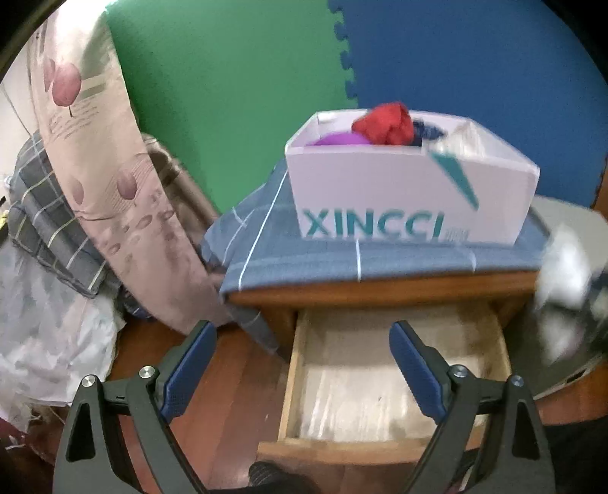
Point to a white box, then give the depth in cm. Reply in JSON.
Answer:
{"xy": [399, 198], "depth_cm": 22.3}

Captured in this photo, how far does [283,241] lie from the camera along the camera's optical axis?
294mm

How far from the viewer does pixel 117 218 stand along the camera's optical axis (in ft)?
1.554

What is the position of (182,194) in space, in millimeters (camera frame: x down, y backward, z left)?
(-203, -659, 381)

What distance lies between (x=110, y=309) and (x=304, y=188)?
0.971 meters

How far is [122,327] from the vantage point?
30.93 inches

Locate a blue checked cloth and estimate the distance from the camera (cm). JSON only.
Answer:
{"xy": [266, 243], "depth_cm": 29.7}

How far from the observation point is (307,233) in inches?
11.21

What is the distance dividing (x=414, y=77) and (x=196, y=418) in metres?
1.087

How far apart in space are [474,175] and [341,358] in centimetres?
35.8

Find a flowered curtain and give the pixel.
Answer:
(95, 152)

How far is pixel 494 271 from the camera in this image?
200mm

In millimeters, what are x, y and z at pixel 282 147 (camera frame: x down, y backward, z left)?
(-288, -564, 52)

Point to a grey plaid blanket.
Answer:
(42, 220)

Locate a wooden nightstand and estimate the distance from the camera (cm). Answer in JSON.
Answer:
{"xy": [380, 291], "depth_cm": 23.2}

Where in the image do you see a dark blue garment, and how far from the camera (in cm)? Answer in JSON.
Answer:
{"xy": [428, 131], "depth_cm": 22.8}

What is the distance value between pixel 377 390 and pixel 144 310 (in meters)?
0.929

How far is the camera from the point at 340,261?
0.787 ft

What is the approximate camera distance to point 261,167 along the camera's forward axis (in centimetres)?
61.1

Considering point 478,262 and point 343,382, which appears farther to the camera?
point 343,382

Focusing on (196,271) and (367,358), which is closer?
(367,358)

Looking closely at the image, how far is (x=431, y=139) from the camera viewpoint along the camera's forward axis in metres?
0.220

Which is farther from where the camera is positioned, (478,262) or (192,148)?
(192,148)
